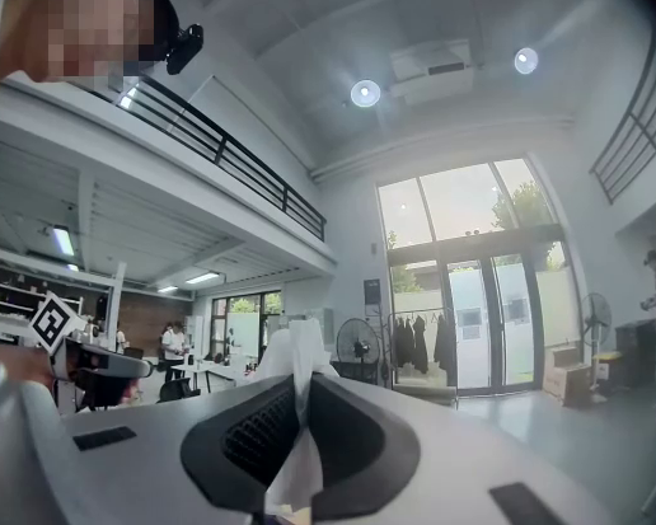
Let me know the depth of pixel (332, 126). 7.22 m
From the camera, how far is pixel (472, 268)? 5.58 m
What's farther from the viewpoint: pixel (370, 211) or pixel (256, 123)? Pixel (370, 211)
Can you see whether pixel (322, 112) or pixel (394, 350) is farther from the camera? Pixel (322, 112)
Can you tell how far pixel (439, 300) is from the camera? 5.74 m
